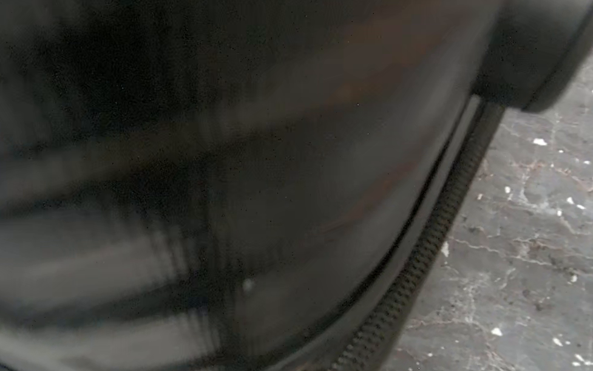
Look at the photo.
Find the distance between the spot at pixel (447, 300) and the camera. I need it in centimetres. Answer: 19.5 centimetres.
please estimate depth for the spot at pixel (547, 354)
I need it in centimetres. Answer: 18.0 centimetres.
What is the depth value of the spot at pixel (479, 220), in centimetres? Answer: 21.8 centimetres.
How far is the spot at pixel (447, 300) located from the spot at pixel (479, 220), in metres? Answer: 0.047 metres.
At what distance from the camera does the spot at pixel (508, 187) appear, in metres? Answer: 0.228 metres.
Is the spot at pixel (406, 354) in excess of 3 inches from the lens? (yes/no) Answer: Yes.
